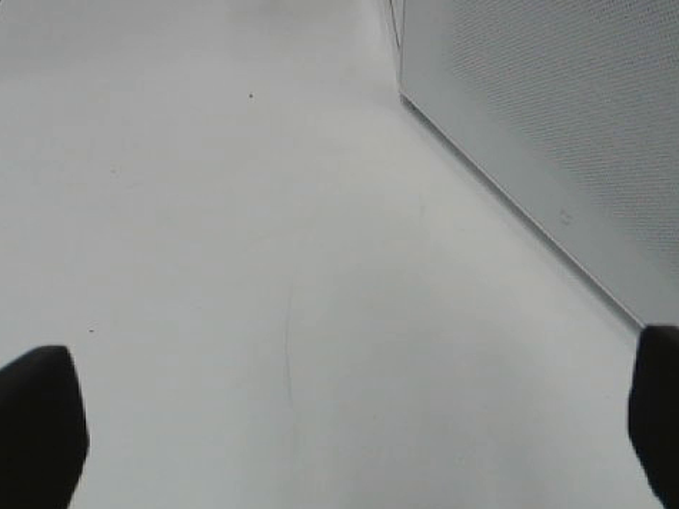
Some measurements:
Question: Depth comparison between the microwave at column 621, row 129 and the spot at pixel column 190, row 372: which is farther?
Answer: the spot at pixel column 190, row 372

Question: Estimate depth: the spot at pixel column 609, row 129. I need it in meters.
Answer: 0.358 m

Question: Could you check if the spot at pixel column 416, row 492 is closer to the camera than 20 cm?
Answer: no

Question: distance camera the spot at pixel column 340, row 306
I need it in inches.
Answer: 16.9 in

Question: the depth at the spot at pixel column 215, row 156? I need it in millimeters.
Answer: 518 mm

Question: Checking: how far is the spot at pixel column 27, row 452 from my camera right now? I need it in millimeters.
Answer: 105 mm

